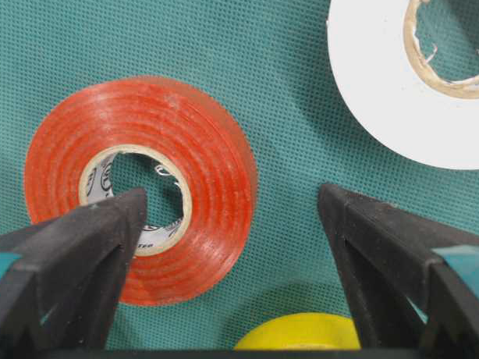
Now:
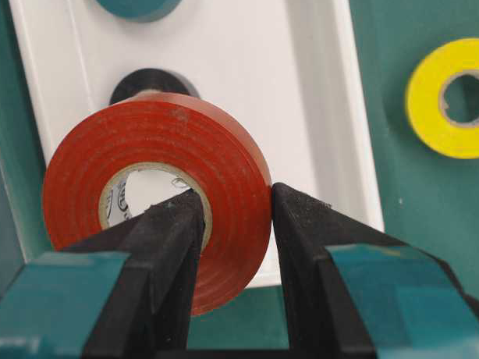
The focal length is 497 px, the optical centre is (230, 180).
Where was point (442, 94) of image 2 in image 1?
out of view
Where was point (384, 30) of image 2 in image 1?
[146, 329]
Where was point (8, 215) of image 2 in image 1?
out of view
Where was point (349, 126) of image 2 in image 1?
out of view
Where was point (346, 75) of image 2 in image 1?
out of view
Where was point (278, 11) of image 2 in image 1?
out of view
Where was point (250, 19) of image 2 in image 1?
out of view
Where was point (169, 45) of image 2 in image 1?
out of view
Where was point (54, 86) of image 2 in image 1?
out of view
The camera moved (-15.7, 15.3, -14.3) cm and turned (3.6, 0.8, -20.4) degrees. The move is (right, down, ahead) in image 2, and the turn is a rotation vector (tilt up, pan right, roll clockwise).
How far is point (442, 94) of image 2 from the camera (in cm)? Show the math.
Same point in image 1: out of view, so can't triangulate
Estimated depth ≈ 31.2 cm
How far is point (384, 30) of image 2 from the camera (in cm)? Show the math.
Same point in image 1: (146, 329)
Lens distortion: small
Without the rotation = (146, 329) rotated by (-3.6, -0.8, 20.4) degrees = (84, 322)
Shift in x = 84 - 384 = -300 px
Pixels from centre = 84 - 230 = -146 px
Depth = (focal length * move right - pixels from centre * move ahead) / shift = (497 * (-15.7) - (-146) * (-14.3)) / (-300) = (-7802.9 - 2087.8) / (-300) = -9890.7 / (-300) = 33.0 cm
